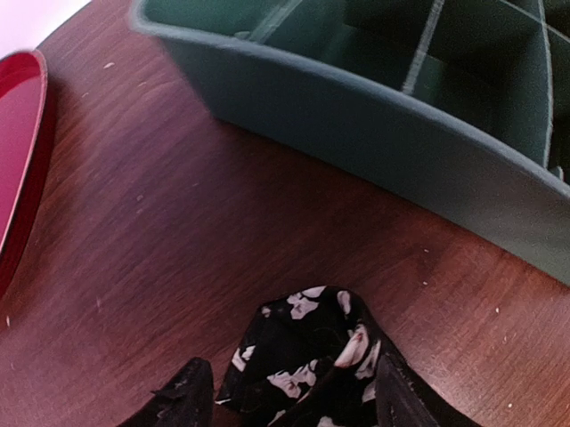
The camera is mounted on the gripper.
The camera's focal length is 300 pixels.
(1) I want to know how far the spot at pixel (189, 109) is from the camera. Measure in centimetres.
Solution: Roughly 18.0 centimetres from the viewpoint.
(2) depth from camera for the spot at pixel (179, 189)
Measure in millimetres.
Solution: 165 millimetres.
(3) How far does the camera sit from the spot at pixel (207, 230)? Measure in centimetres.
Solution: Looks like 15.7 centimetres.
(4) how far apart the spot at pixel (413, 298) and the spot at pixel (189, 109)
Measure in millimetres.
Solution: It comes to 171 millimetres.
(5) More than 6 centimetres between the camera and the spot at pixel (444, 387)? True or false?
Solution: True.
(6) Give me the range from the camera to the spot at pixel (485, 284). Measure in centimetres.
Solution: 13.5 centimetres or so.
